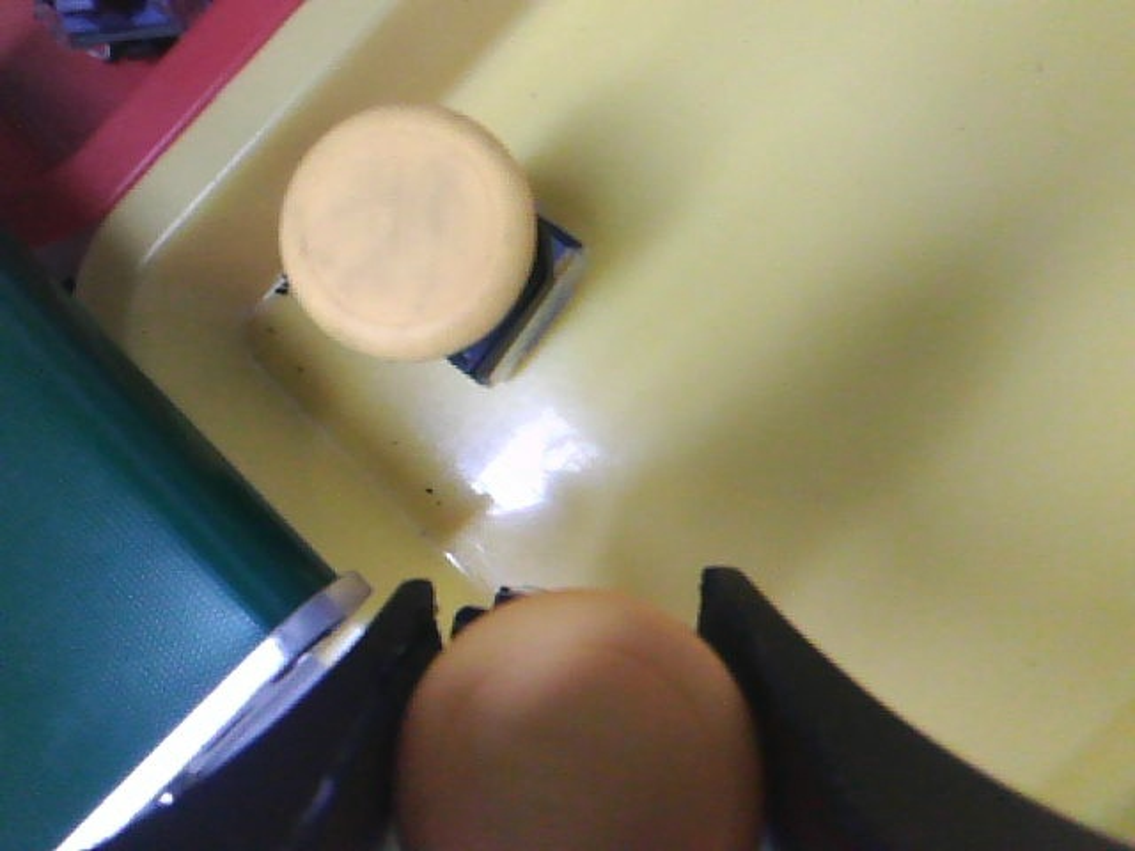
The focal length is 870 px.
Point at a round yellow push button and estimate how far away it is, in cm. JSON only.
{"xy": [408, 217], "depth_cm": 13.0}
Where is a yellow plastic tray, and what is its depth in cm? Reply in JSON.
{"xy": [834, 371], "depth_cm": 19.7}
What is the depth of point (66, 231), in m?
0.18
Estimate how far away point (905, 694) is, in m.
0.19
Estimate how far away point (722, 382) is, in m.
0.20
